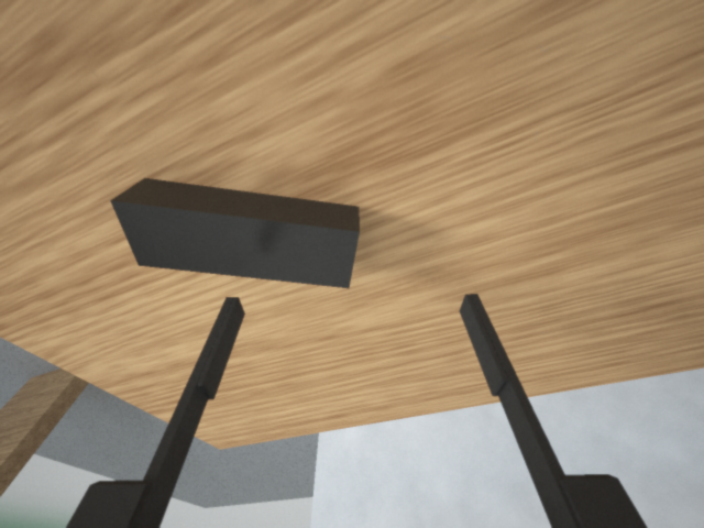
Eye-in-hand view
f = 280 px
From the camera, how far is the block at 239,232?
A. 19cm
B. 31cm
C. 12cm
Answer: C
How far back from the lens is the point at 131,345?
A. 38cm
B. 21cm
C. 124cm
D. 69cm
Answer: B
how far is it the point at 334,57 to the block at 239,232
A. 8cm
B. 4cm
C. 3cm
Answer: A
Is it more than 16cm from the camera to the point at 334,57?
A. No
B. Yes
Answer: A
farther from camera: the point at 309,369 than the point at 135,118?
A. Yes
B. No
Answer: A
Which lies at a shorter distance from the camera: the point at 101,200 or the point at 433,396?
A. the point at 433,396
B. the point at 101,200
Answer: B
